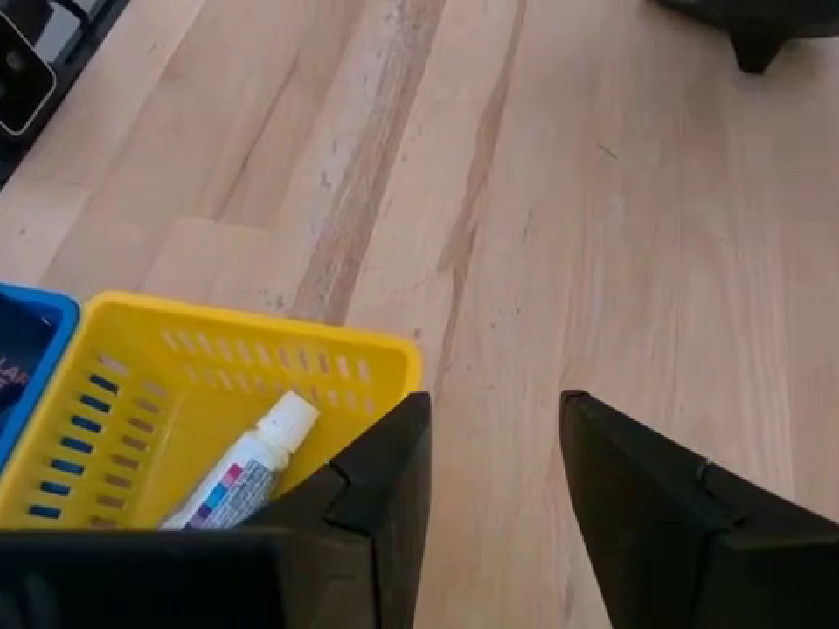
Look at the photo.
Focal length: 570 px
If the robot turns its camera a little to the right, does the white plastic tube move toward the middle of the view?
No
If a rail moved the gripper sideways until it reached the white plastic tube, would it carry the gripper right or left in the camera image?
Left
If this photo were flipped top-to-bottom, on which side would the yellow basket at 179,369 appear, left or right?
Left
